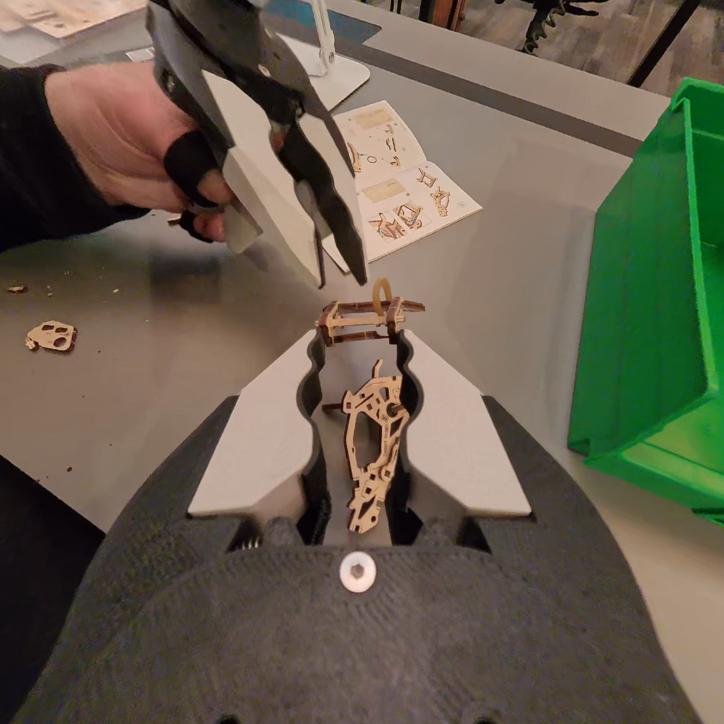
Operator: Between the green bin at (646,313) and the grey table at (157,391), which is at greater depth?
a. the grey table b. the green bin
Robot: a. the grey table
Operator: Which is the far one, the spot at (653,47) or the spot at (533,216)?
a. the spot at (533,216) b. the spot at (653,47)
Robot: b. the spot at (653,47)
Operator: Checking: how far is the open instruction booklet at (411,188) from my camera right now?
a. 18.1 cm b. 31.0 cm
Robot: b. 31.0 cm
Operator: Give me the depth of the spot at (631,273).
a. 20.1 cm b. 4.8 cm c. 9.8 cm d. 41.2 cm
Robot: a. 20.1 cm
